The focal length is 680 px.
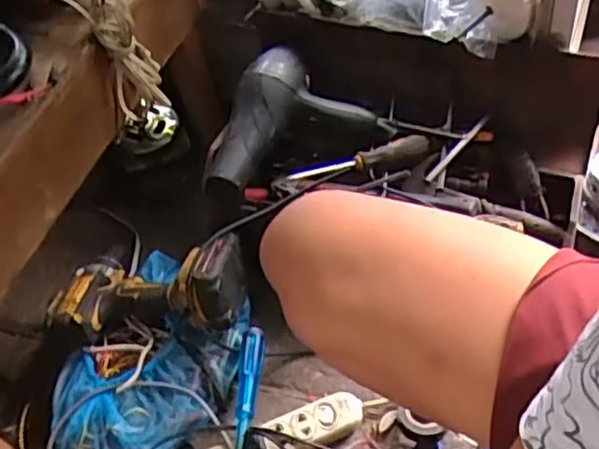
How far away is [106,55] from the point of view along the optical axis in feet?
2.478

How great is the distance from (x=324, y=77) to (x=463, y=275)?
51.6 cm

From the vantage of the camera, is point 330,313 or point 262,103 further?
point 262,103

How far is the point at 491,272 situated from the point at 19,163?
44.5 cm

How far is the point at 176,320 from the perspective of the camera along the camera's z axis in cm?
80.7

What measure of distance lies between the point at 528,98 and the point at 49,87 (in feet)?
1.779

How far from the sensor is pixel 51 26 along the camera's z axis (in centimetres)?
76.3

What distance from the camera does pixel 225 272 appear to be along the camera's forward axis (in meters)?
0.794

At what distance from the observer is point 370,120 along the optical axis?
0.858 metres

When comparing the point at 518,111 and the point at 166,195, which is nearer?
the point at 518,111

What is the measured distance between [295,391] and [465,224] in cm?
35.4

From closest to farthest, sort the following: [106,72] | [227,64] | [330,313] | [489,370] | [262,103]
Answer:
[489,370] < [330,313] < [106,72] < [262,103] < [227,64]

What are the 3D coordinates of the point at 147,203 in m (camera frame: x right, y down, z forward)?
(-0.222, -0.031, 1.032)

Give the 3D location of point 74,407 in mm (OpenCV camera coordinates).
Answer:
(-252, 207, 787)

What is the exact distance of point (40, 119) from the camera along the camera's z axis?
2.268 feet

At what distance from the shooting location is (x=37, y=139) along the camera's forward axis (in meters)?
0.682

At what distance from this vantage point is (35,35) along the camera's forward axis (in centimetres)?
77.0

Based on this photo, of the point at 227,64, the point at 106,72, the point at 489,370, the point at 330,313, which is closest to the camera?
the point at 489,370

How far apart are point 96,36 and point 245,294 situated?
330 millimetres

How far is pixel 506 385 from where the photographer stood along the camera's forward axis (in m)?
0.449

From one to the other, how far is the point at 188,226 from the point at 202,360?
11.73 inches

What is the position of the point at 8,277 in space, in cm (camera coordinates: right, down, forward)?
(-27.8, 5.1, 68.3)

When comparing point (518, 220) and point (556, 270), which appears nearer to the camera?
point (556, 270)
